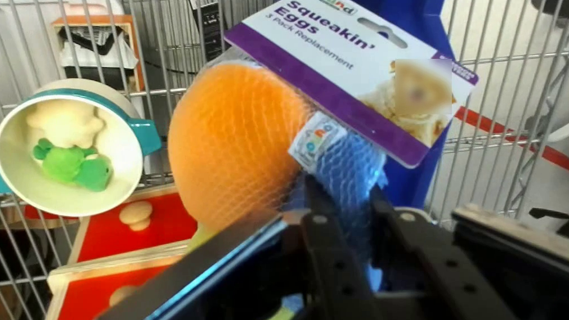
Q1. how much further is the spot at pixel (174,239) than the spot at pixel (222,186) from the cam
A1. 227 millimetres

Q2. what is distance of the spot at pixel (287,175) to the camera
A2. 161 millimetres

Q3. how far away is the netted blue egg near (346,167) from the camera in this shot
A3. 153 millimetres

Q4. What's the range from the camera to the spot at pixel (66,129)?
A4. 373 millimetres

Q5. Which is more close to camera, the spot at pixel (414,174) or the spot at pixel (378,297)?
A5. the spot at pixel (378,297)

